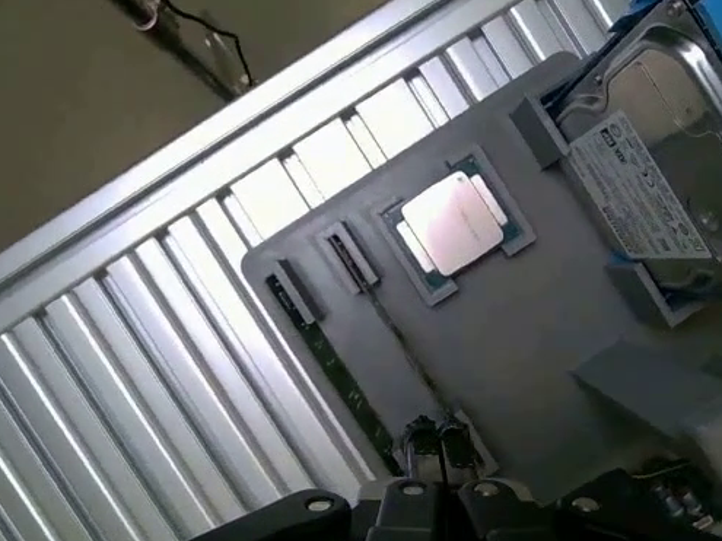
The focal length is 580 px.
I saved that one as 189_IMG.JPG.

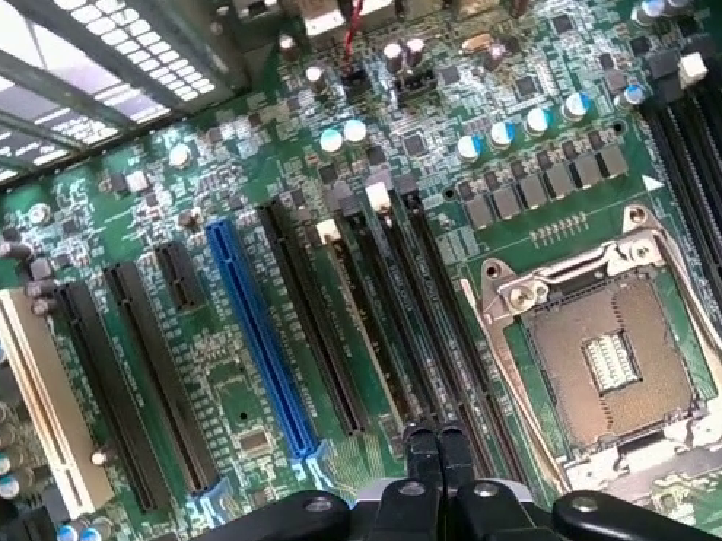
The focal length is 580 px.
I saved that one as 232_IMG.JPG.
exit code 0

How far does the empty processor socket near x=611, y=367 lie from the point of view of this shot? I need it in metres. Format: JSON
{"result_m": 0.211}
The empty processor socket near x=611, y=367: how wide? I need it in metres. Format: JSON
{"result_m": 0.048}
